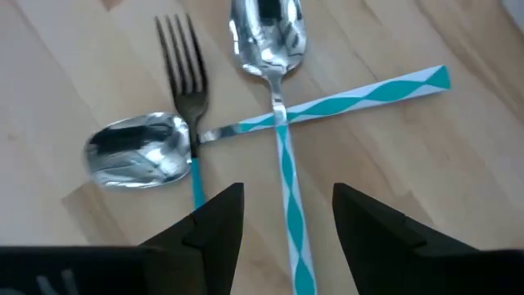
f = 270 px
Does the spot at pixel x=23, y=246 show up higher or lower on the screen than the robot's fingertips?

lower

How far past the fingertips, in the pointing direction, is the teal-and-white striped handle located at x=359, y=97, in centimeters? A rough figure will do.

4 cm

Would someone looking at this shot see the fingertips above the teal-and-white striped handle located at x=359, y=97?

no

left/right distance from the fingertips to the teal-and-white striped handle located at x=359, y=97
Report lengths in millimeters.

right by 38 mm

